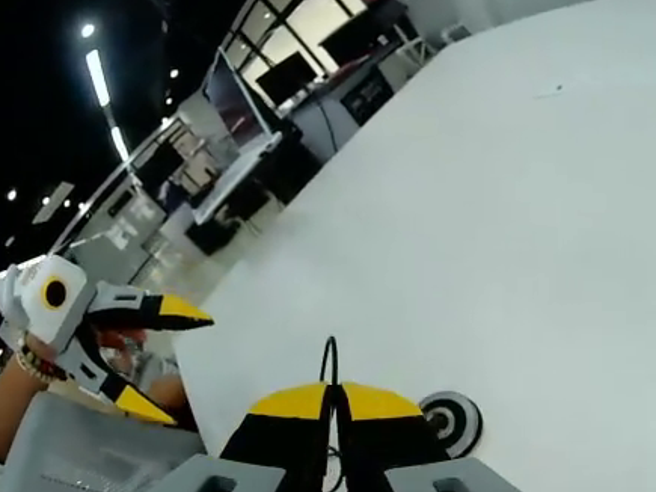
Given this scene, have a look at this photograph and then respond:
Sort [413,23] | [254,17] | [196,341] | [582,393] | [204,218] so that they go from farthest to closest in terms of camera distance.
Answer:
[254,17]
[413,23]
[204,218]
[196,341]
[582,393]

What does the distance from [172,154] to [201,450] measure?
10.377 ft

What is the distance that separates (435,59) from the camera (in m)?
0.80

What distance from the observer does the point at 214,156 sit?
375.8 cm

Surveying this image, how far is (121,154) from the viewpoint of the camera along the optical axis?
3842 mm

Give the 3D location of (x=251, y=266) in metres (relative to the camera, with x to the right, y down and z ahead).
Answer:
(-0.131, 0.036, 0.531)

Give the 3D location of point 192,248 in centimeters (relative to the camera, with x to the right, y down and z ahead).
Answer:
(-144.2, 3.9, 317.4)

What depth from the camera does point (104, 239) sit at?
3.70 m

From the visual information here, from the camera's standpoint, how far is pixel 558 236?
19.1 centimetres

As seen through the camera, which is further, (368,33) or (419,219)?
(368,33)

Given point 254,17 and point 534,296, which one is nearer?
point 534,296

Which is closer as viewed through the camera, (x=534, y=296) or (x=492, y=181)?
(x=534, y=296)

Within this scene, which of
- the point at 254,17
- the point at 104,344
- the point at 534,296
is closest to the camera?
the point at 534,296

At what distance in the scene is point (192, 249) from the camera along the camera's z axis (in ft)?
10.43

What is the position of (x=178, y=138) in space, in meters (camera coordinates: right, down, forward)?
(-2.090, -1.471, 3.906)

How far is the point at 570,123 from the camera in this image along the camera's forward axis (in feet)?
0.83

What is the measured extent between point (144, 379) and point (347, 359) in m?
0.72

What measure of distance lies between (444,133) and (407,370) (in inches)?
13.86

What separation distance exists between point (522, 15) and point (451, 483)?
1.20 m

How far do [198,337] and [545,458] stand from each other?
18.97 inches

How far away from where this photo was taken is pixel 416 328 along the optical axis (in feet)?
0.75

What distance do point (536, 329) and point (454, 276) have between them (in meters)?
0.09

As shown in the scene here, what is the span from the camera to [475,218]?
0.880 feet
